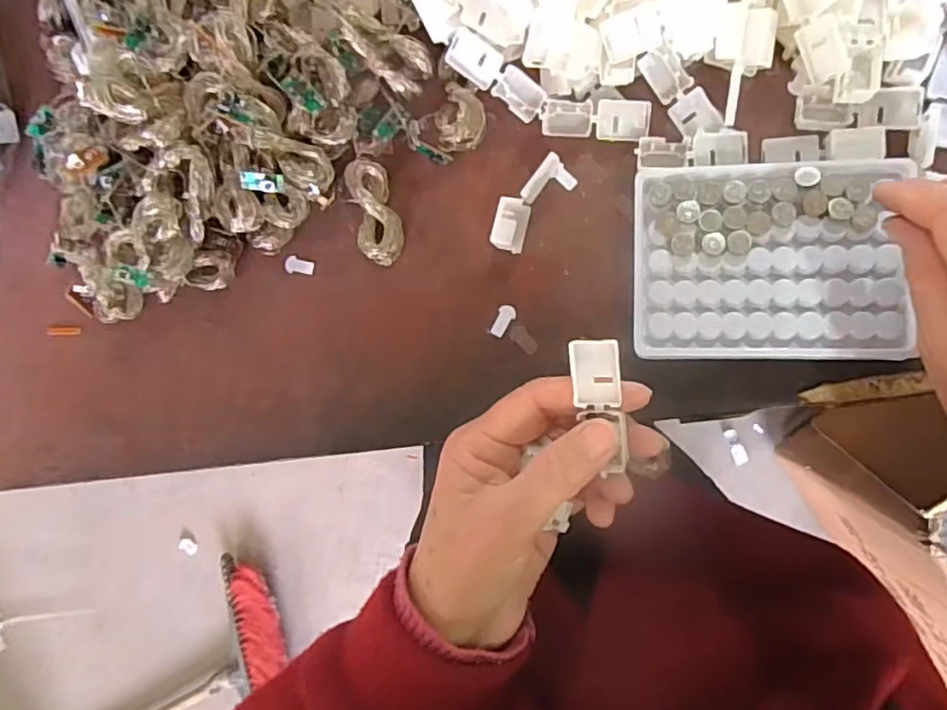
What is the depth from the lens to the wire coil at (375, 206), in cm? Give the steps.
Edges: (363, 157), (386, 267)
Actual span across the view ~ 6.2 cm
Span in the image = sqrt((386 - 363)**2 + (267 - 157)**2) = 112 px
Focal length ~ 620 px
Depth = focal length * actual span / span in the image = 620 * 6.2 / 112 = 34.3 cm
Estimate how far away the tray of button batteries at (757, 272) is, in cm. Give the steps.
Edges: (633, 261), (902, 261)
Actual span across the view ~ 13.0 cm
Span in the image = 902 - 633 = 269 px
Depth = focal length * actual span / span in the image = 620 * 13.0 / 269 = 30.0 cm
